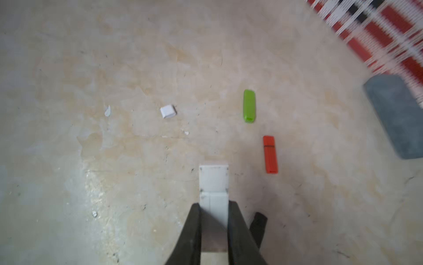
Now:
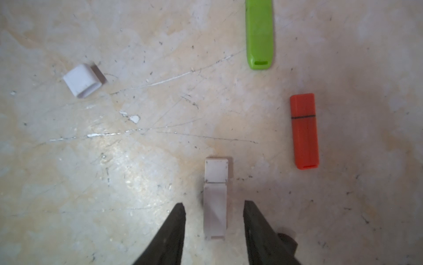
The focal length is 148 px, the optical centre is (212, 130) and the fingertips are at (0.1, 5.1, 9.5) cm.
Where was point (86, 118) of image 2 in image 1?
[163, 127]
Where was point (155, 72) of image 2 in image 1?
[200, 114]
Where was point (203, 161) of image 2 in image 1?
[217, 161]
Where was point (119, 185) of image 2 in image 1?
[171, 165]
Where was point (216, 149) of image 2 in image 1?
[225, 155]
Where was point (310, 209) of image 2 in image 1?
[275, 199]
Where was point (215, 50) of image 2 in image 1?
[229, 110]
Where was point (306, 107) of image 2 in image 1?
[270, 142]
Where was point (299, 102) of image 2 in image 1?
[267, 139]
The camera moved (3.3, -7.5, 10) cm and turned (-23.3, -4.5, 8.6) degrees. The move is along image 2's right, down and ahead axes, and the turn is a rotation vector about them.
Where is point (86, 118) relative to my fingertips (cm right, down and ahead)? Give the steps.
Match in image 1: (163, 127)
Lens distortion: small
With the camera's turn undone = (163, 127) rotated by (23.3, 4.5, -8.6) degrees = (167, 71)
Disparity in x = 167 - 86 = 81 px
Pixels from centre = 167 - 212 = -45 px
Depth = (focal length * move right - pixels from centre * move ahead) / disparity = (148 * 3.3 - (-45) * 10) / 81 = (488.4 - (-450)) / 81 = 938.4 / 81 = 11.6 cm
Right of the camera = (x - centre x) * depth / focal length = (86 - 212) * 11.6 / 148 = -9.9 cm
Down from the camera = (y - centre y) * depth / focal length = (118 - 130) * 11.6 / 148 = -0.9 cm
From the fingertips = (right, down, depth) - fingertips = (-9.9, -0.9, 11.6) - (0.1, 5.1, 9.5) = (-10.0, -6.0, 2.1) cm
Would closing now pinch that exact spot? no
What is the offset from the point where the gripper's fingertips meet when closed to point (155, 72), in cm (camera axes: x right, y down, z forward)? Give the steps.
Match in image 1: (200, 114)
Lens distortion: small
With the camera's turn undone = (200, 114) rotated by (23.3, 4.5, -8.6) degrees = (203, 48)
Disparity in x = 203 - 155 = 48 px
Pixels from centre = 203 - 212 = -9 px
Depth = (focal length * move right - pixels from centre * move ahead) / disparity = (148 * 3.3 - (-9) * 10) / 48 = (488.4 - (-90)) / 48 = 578.4 / 48 = 12.0 cm
Right of the camera ~ -4.6 cm
Down from the camera ~ -4.3 cm
From the fingertips = (right, down, depth) - fingertips = (-4.6, -4.3, 12.0) - (0.1, 5.1, 9.5) = (-4.7, -9.4, 2.5) cm
Would closing now pinch that exact spot? no
